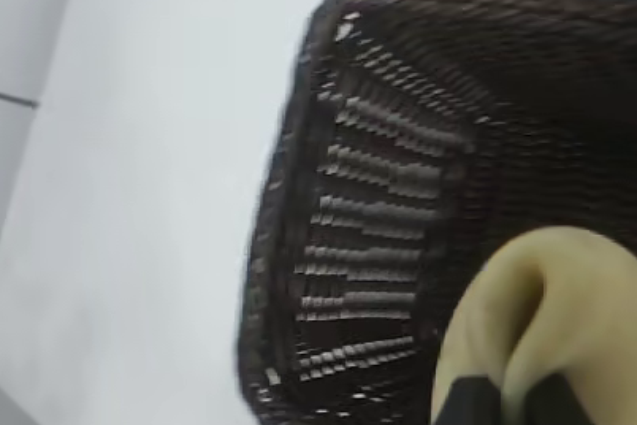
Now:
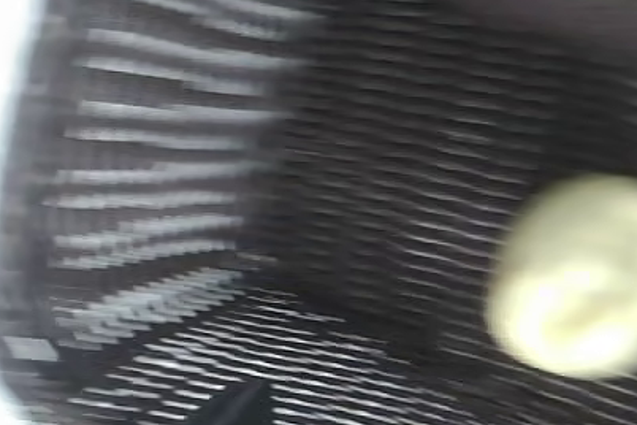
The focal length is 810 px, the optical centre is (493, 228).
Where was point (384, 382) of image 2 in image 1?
hidden
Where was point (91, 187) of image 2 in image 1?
[317, 260]
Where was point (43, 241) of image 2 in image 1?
[279, 297]
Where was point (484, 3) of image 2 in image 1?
[590, 109]
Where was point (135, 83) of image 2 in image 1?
[346, 185]
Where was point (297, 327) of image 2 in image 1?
hidden
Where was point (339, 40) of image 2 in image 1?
[493, 154]
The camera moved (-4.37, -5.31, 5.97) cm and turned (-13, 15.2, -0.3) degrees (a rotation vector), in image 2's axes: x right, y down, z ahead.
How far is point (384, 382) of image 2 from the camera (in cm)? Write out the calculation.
Same point in image 1: hidden, so can't triangulate
Depth by eye ≈ 29.3 cm
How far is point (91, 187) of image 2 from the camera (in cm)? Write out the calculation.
Same point in image 1: (317, 260)
Lens distortion: small
Without the rotation = (317, 260) rotated by (13, -15.2, 0.3) degrees = (66, 65)
Disparity in y = 65 - 187 = -122 px
Pixels from centre = 65 - 228 = -163 px
Depth = (focal length · move down - pixels from centre · move ahead) / disparity = (810 · (-5.31) - (-163) · 5.97) / (-122) = (-4301.1 - (-973.11)) / (-122) = -3327.99 / (-122) = 27.3 cm
